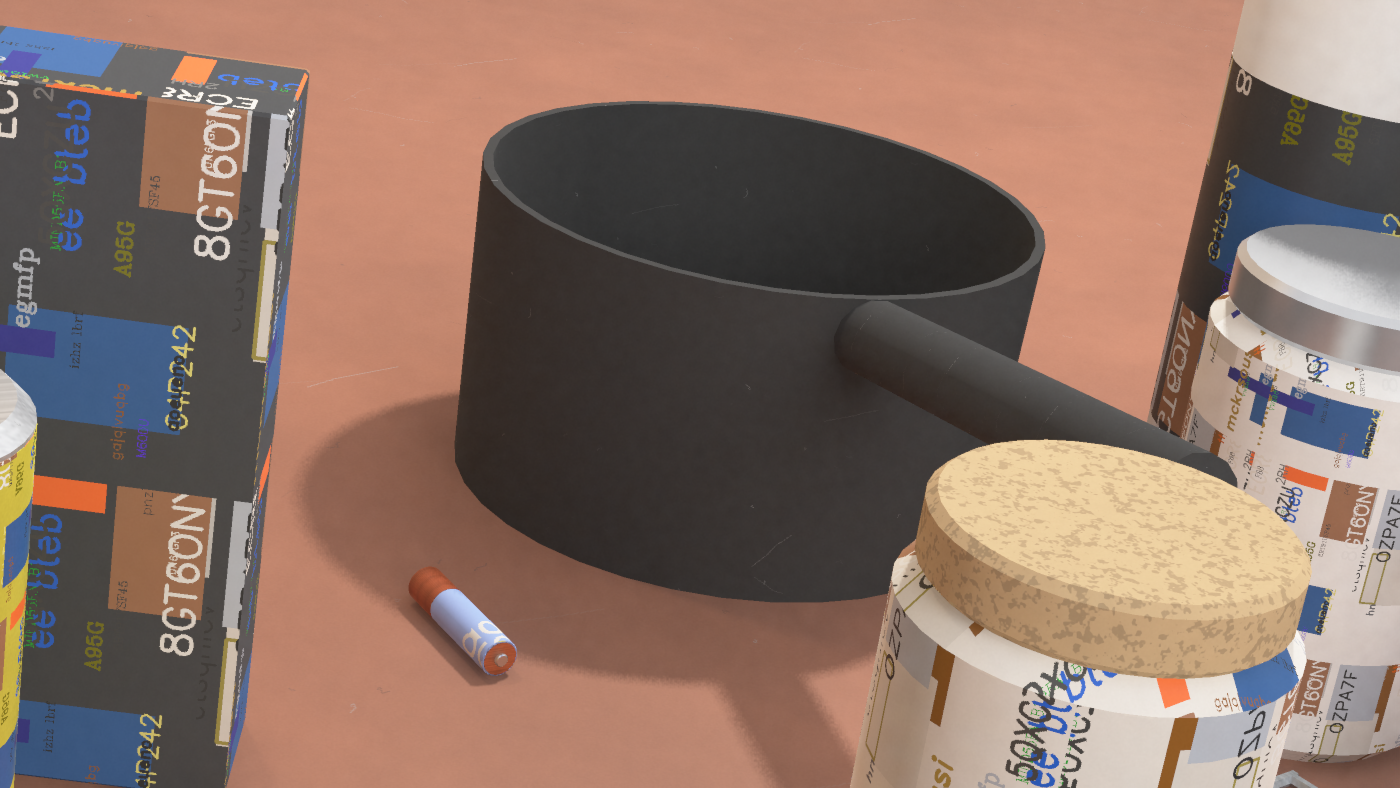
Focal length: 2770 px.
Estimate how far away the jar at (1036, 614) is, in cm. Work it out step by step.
Physical size ≈ 7.7 cm
Edge pixels: (884, 614), (1300, 614)
Size in the image = 1300 - 884 = 416 px
Distance from the camera = focal length · physical size / size in the image = 2770 · 7.7 / 416 = 51.3 cm
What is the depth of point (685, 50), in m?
1.32
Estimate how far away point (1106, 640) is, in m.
0.49
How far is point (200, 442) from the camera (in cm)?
61.6
